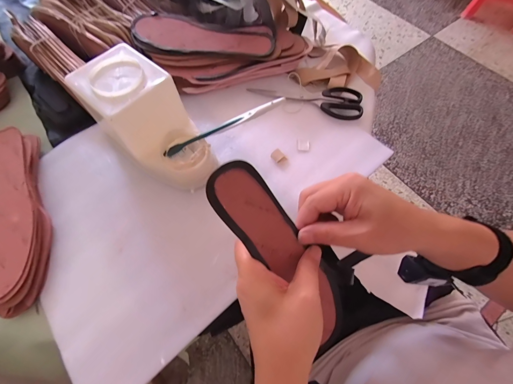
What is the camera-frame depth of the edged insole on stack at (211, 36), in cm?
44.2
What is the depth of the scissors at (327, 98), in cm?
45.5
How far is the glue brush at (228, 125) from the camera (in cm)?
36.0
